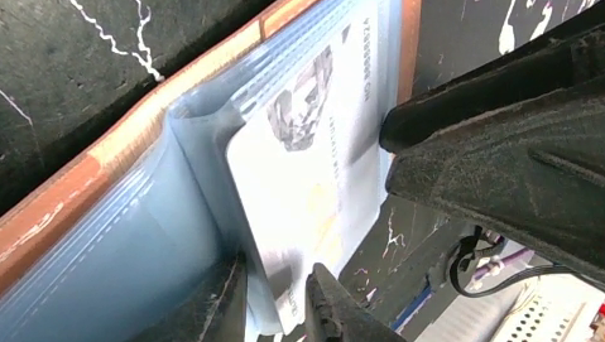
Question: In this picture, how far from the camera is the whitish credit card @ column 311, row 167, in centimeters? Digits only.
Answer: 13.8

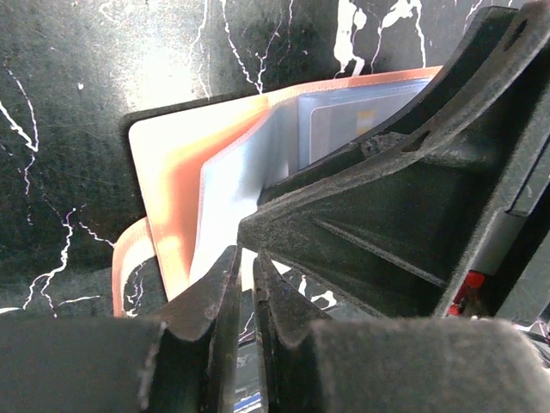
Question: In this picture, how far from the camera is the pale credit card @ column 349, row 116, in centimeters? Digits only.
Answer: 17.0

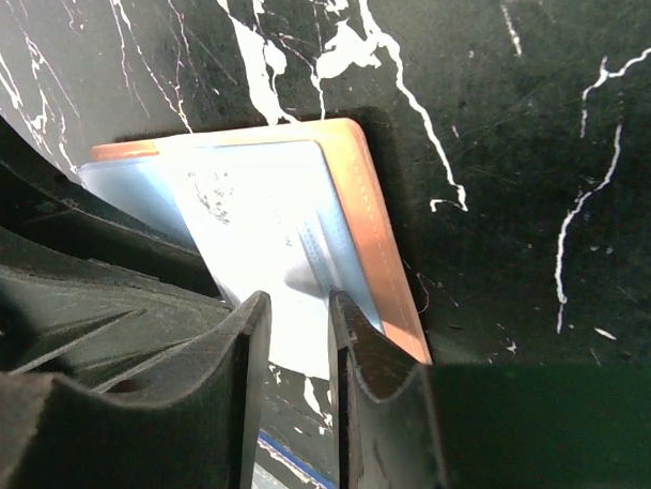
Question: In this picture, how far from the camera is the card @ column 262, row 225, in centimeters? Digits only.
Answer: 15.0

